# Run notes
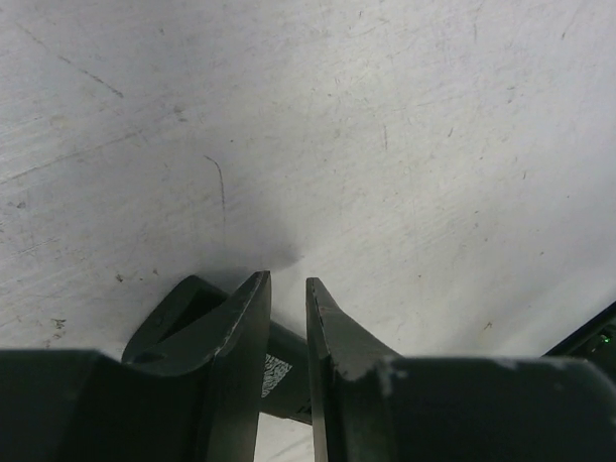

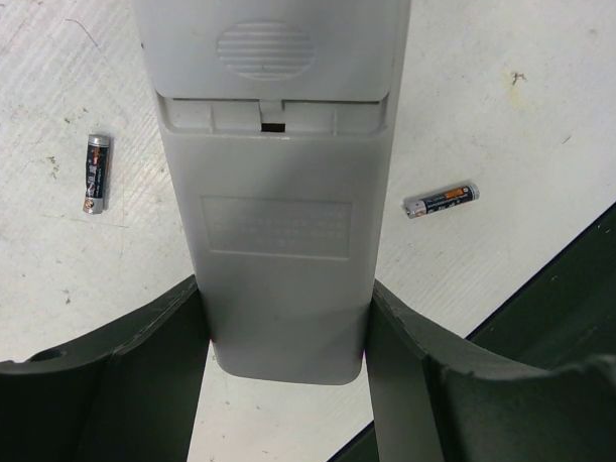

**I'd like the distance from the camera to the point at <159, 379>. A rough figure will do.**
approximately 0.09 m

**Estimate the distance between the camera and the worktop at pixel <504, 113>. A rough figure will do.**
approximately 0.23 m

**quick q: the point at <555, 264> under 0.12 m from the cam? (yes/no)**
no

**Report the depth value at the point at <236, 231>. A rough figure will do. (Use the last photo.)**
approximately 0.11 m

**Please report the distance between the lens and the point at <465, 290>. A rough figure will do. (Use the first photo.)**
approximately 0.24 m

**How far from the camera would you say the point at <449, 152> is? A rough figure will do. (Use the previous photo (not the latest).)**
approximately 0.18 m

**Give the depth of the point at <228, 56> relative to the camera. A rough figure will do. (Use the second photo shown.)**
approximately 0.08 m

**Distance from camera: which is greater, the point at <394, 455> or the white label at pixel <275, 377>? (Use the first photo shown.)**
the white label at pixel <275, 377>

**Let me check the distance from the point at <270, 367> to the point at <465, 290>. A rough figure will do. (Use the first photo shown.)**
approximately 0.14 m

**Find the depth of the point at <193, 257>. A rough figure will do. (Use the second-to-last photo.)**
approximately 0.14 m

